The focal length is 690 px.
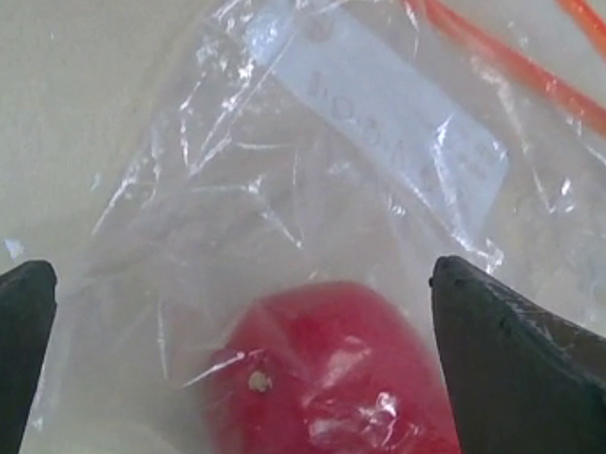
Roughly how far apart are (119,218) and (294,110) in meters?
0.09

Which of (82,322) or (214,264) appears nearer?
(82,322)

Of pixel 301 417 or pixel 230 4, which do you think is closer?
pixel 301 417

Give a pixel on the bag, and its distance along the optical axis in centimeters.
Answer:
(377,117), 30.4 centimeters

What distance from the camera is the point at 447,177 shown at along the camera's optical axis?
313mm

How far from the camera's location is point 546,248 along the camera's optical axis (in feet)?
1.08

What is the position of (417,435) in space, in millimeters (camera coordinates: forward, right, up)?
(205, 33, -59)

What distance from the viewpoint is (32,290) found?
0.13m

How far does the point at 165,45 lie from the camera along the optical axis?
0.891 feet

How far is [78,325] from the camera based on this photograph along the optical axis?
0.24 metres

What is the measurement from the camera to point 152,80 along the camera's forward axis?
0.878 ft

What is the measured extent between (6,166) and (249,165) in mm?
92

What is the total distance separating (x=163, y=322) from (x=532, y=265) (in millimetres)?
172

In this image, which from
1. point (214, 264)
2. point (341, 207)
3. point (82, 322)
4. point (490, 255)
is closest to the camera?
point (82, 322)

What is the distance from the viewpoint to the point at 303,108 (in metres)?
0.29

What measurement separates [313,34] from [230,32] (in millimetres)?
38

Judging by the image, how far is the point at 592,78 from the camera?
35.5 centimetres

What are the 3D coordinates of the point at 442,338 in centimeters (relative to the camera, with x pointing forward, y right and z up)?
(14.6, 2.9, -2.3)
